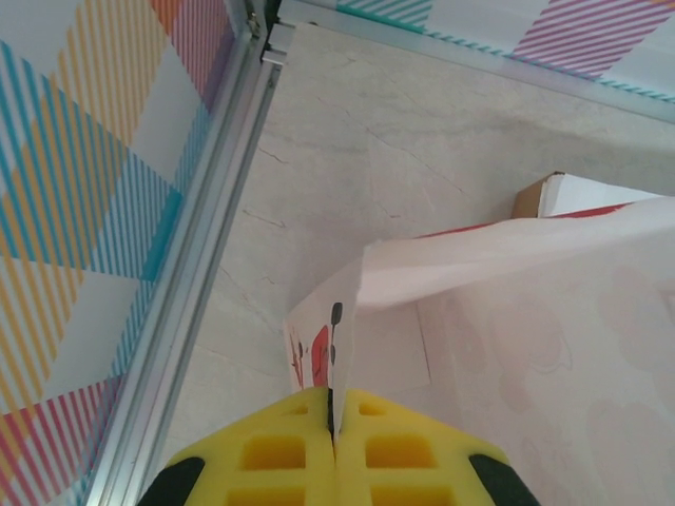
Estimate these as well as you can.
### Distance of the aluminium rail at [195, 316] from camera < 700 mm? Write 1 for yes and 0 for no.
1

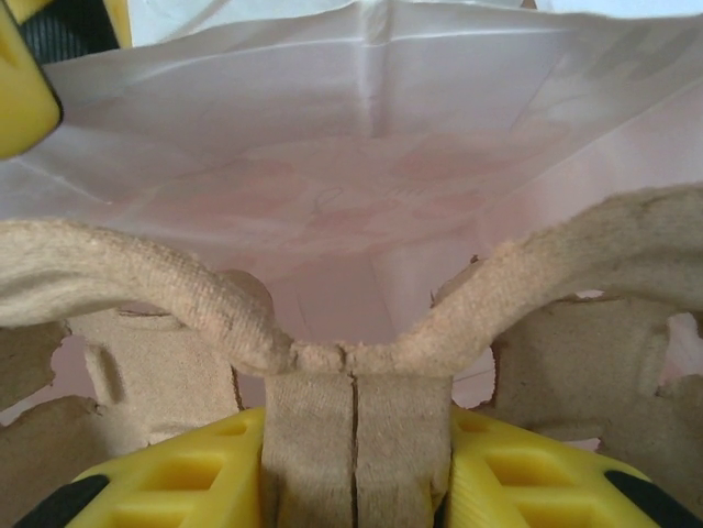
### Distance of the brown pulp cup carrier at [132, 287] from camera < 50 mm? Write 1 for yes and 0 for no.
0

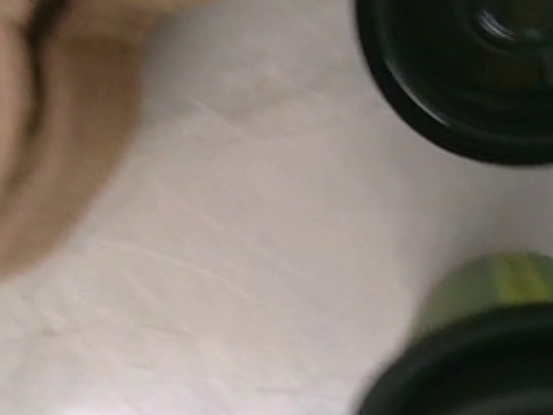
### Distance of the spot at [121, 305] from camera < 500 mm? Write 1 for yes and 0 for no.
1

